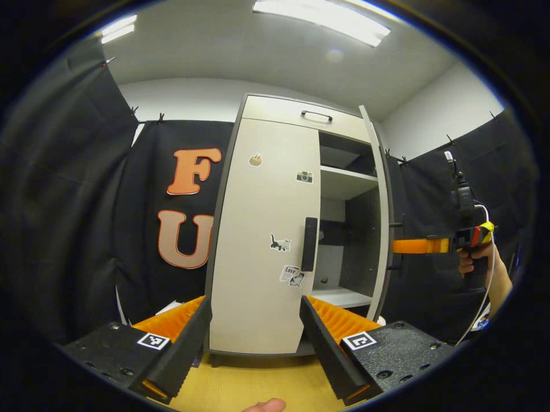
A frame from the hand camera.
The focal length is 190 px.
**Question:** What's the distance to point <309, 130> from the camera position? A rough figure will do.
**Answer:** Roughly 22 inches.

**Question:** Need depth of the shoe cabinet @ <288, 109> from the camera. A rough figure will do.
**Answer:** Roughly 23 inches from the viewpoint.

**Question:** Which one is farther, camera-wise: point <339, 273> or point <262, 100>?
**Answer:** My answer is point <339, 273>.

